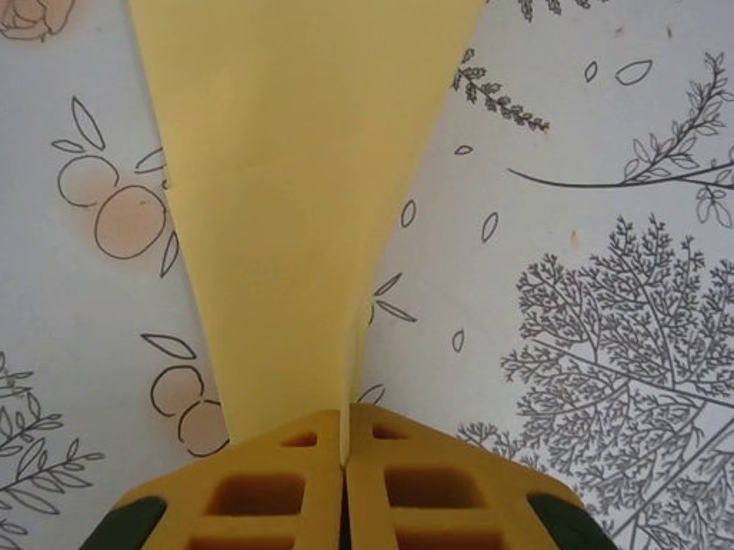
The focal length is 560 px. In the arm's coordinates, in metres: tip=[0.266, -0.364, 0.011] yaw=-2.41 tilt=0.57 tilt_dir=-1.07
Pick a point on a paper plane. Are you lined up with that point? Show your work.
Paper plane: pixel (297, 97)
Going straight down, the gripper lands at: (342, 429)
Error right in the image ≈ -0.007 m
Error up in the image ≈ 0.058 m
Image right, in the arm's axes = (cos(yaw), sin(yaw)) = (cos(-2.41), sin(-2.41)) = (-0.744, -0.668)
Image up, in the arm's axes = (-sin(yaw), cos(yaw)) = (0.668, -0.744)
Move = error right * image right + error up * image up = -0.007 * (-0.744, -0.668) + 0.058 * (0.668, -0.744) = (0.044, -0.038) m
New position = tip + move = (0.266, -0.364) + (0.044, -0.038) = (0.310, -0.402) m
Distance to move = sqrt(0.044^2 + (-0.038)^2) = 0.058 m
Lined up (within 0.02 m)? 0.058 >= 0.02, so no
